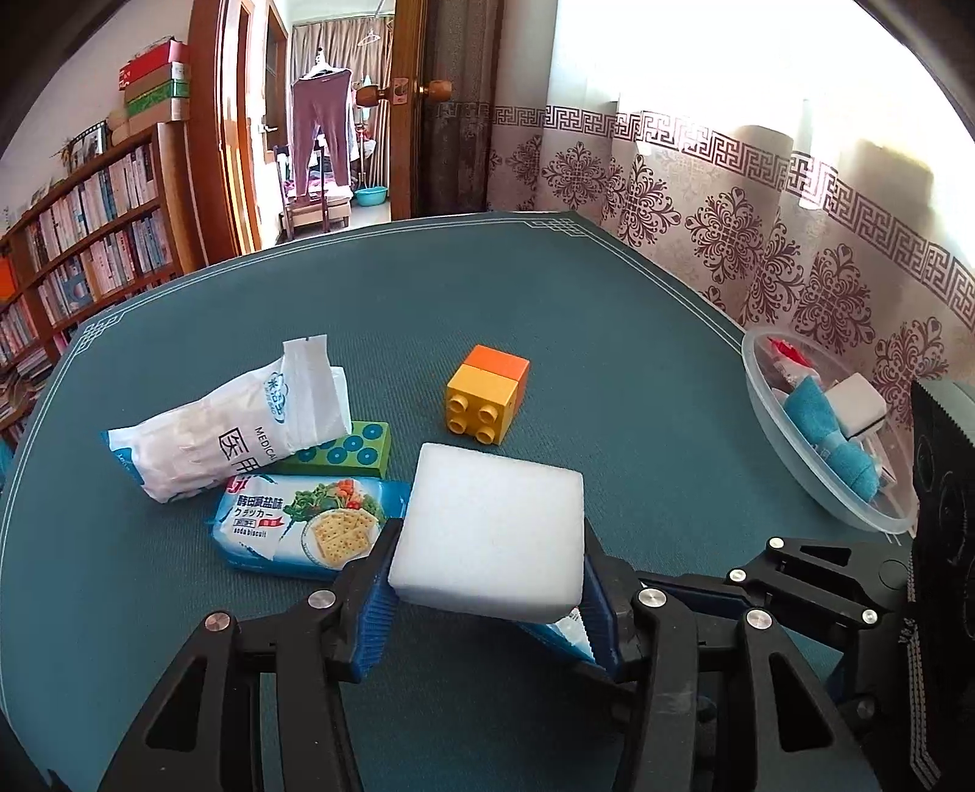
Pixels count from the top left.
Question: What does the white sponge block @ 488,537 measure across? Roughly is fine.
Answer: 5 cm

Question: Tell me how far it is between the white medical bag @ 226,436 and the teal counter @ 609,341. Roughly is fine.
Answer: 26 cm

Question: The white sponge block @ 488,537 from the green dotted block @ 343,451, distance? Roughly is fine.
Answer: 11 cm

Question: Depth estimate for the white sponge block @ 488,537, please. Roughly is fine.
Answer: 9 cm

